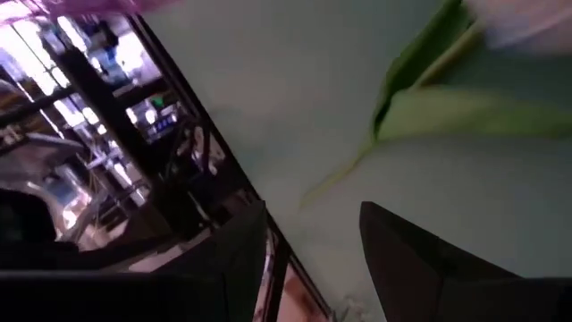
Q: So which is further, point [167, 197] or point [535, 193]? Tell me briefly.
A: Point [167, 197] lies farther out.
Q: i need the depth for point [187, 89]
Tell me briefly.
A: Close to 394 mm.
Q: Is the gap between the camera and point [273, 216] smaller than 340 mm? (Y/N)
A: N
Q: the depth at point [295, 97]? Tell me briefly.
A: Looks like 210 mm.
